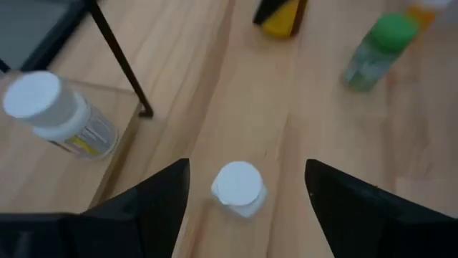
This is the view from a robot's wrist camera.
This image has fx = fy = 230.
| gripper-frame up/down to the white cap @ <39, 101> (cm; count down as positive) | -1.7 |
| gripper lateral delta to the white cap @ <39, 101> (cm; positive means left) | +15.6 |
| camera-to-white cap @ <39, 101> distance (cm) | 17.4 |
